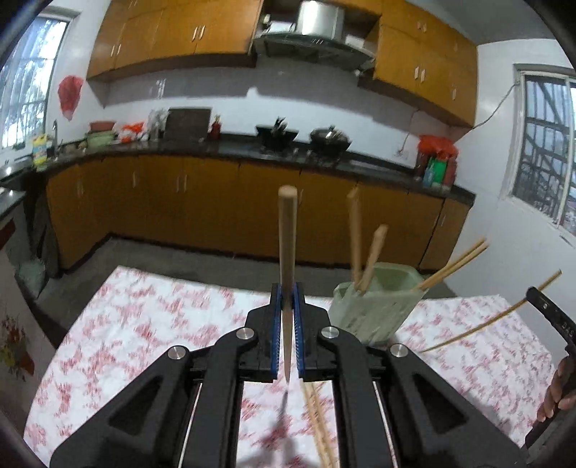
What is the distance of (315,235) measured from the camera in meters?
1.555

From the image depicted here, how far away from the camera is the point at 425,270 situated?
1.778 metres

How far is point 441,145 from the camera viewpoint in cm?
161.4

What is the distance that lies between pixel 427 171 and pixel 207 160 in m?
1.819

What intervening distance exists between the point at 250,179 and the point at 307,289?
809mm

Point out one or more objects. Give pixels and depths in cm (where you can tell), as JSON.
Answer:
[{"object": "pale green perforated holder", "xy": [374, 309], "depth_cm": 28.3}, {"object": "wooden chopstick", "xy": [288, 237]}]

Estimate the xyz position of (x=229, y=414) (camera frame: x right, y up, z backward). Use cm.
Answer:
(-1.4, -4.5, -4.0)

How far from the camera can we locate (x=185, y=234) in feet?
4.963

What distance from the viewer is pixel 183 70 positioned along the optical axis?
1442 mm

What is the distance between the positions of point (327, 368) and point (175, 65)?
2175 millimetres

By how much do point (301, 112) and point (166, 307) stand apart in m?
1.804

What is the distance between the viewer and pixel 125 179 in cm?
129.0

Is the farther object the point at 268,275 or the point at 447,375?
the point at 268,275

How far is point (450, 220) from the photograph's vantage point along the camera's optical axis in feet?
5.021

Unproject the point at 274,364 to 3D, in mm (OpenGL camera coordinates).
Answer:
(-4, -42, -63)

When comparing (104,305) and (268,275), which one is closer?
(104,305)

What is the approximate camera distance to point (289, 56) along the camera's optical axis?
1397mm

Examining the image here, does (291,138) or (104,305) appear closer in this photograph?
(104,305)
